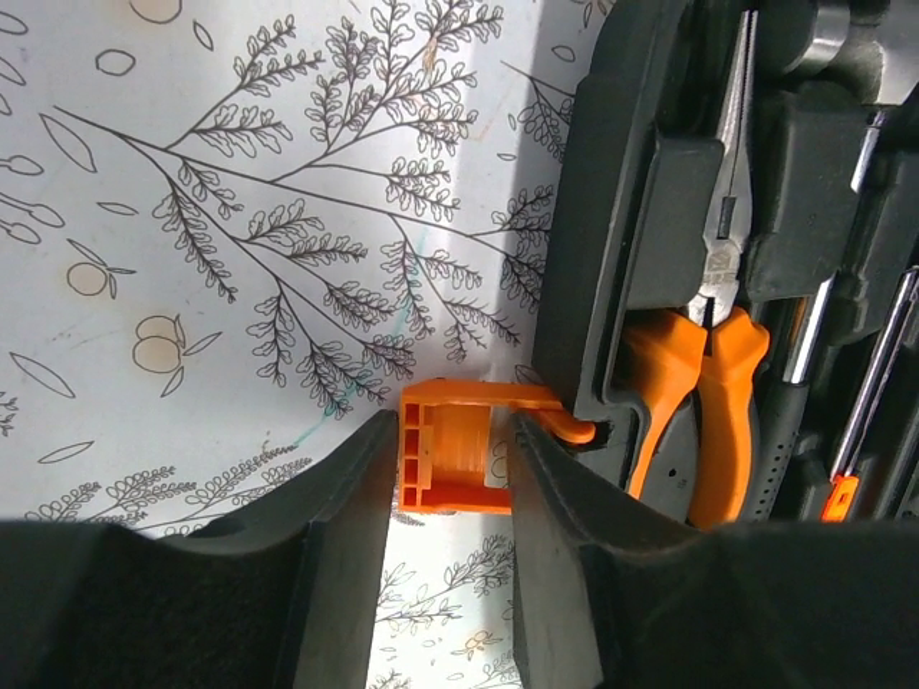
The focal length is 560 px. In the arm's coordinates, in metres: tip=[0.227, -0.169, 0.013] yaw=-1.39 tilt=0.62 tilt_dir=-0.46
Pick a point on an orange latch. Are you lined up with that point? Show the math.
Orange latch: pixel (445, 415)
Spot straight below the gripper: (449, 421)
Offset right in the image ≈ -0.002 m
Offset up in the image ≈ 0.002 m
Image right, in the arm's axes = (cos(yaw), sin(yaw)) = (cos(-1.39), sin(-1.39)) = (0.180, -0.984)
Image up, in the arm's axes = (-sin(yaw), cos(yaw)) = (0.984, 0.180)
Move = offset right × image right + offset up × image up = -0.002 × (0.180, -0.984) + 0.002 × (0.984, 0.180) = (0.002, 0.002) m
Goal = tip + move = (0.227, -0.169) + (0.002, 0.002) = (0.229, -0.167) m
Length of the move = √(0.002² + 0.002²) = 0.003 m
Lined up (within 0.02 m)? 0.003 < 0.02, so yes
